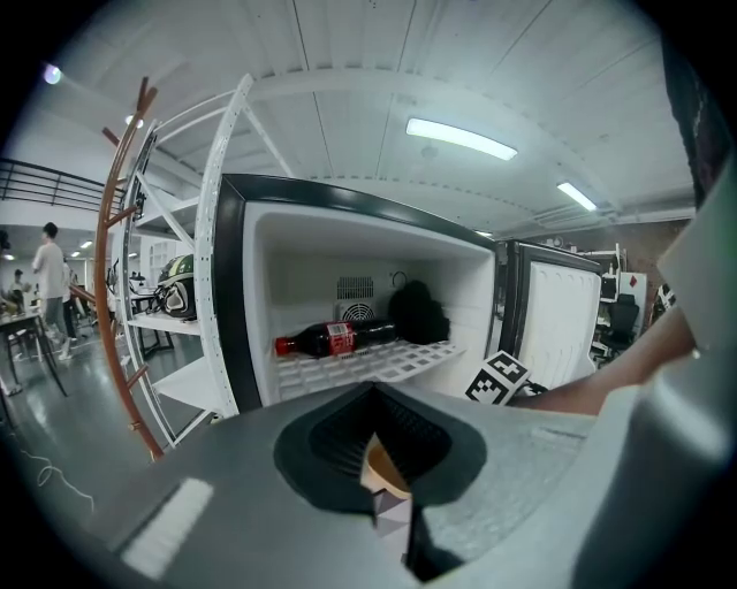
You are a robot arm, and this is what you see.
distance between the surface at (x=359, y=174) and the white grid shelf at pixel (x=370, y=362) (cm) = 307.5
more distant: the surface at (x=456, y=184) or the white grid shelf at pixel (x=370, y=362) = surface at (x=456, y=184)
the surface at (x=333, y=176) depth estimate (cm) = 258.7
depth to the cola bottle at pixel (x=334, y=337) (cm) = 28.4
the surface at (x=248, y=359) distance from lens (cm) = 11.3
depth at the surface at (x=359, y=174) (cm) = 251.1
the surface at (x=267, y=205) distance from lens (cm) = 10.8
